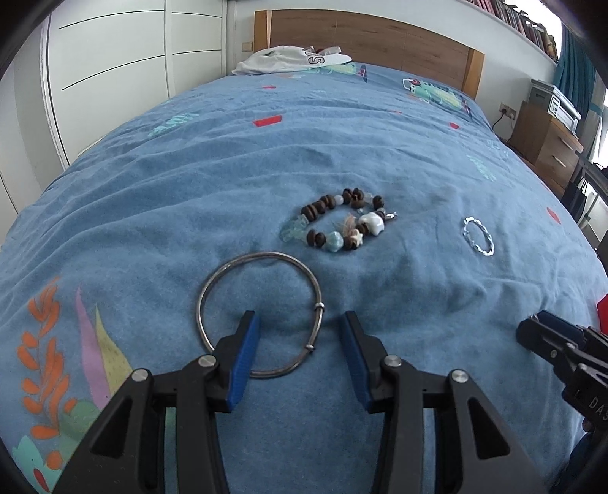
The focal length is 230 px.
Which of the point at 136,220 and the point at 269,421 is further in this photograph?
the point at 136,220

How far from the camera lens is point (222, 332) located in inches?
4.06

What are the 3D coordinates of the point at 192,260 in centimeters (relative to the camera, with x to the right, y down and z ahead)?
(-6.3, 0.3, 12.5)

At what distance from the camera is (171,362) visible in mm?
90

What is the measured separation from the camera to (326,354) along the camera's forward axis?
0.329 ft

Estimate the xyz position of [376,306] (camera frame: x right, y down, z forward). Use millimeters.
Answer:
(39, 26, 114)

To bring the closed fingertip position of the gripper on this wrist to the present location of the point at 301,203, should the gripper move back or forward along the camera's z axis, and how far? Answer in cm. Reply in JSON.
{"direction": "forward", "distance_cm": 2.9}

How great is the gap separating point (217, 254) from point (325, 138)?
7.35 inches

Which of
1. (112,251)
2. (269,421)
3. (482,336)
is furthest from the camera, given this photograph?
(112,251)

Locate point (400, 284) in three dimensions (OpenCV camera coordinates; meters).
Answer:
(0.056, 0.016, 0.122)

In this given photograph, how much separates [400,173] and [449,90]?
1.22 metres

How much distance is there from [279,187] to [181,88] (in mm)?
1404

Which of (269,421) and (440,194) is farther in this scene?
(440,194)

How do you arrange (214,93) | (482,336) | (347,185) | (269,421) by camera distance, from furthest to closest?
(214,93)
(347,185)
(482,336)
(269,421)

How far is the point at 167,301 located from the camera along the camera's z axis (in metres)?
0.11

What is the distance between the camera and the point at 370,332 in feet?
0.35

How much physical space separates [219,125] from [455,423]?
13.95 inches

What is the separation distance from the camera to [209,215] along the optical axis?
0.15 metres

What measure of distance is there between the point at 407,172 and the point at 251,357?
0.21m

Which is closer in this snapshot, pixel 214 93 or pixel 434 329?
pixel 434 329

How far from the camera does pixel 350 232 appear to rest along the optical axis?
141 millimetres

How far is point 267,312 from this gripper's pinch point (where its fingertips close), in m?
0.03

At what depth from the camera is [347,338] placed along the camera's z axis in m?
0.10

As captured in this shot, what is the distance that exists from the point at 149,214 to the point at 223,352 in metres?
0.12

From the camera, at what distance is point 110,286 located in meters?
0.11

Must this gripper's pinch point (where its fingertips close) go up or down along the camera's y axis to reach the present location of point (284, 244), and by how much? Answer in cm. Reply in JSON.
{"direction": "up", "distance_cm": 4.1}

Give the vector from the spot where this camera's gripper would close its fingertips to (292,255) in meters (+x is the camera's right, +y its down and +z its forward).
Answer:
(-0.005, -0.035, 0.002)
